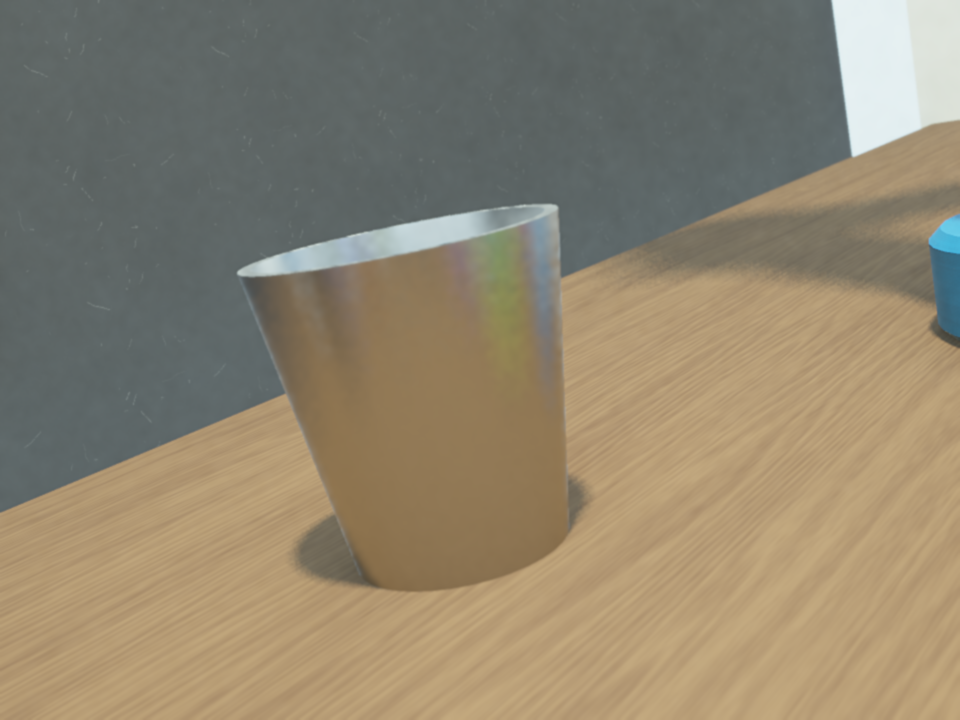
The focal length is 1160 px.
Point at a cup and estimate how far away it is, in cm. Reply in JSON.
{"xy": [429, 389], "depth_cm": 24.0}
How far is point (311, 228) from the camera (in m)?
0.645
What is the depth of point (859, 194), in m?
0.771
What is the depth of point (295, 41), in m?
0.640
